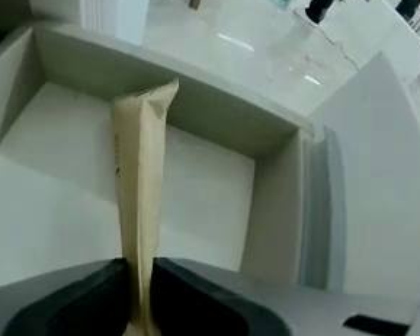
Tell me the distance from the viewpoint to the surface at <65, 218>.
0.126 meters
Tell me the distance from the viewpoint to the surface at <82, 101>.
0.156 meters
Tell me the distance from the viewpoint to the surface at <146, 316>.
0.098 meters
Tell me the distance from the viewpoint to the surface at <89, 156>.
0.146 meters
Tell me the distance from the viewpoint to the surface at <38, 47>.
0.118 meters
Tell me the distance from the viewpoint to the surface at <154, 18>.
1.036 meters
